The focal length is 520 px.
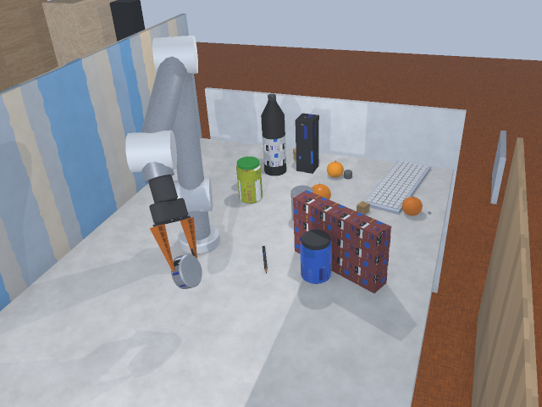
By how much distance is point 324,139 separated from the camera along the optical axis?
2.26 m

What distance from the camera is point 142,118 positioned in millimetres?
1904

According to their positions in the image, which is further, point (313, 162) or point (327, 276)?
point (313, 162)

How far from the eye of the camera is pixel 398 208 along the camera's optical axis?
5.711ft

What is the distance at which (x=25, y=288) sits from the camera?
1.49 metres

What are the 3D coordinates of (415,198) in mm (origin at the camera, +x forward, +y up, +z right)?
(1699, 15, 476)

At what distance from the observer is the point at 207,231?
63.30 inches

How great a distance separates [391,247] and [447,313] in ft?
3.10

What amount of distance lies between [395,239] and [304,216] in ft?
1.08

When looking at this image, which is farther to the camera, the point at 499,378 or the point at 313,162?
the point at 313,162

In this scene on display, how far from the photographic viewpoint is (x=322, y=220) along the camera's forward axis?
1435mm

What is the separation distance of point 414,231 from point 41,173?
114.4 cm

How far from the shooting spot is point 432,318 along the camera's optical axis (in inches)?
91.23

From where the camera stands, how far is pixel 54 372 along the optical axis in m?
1.23

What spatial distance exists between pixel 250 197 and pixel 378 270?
1.987 ft

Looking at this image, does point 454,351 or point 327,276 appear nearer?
point 327,276

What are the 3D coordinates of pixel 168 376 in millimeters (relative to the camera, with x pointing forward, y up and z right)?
(1202, -402, -240)
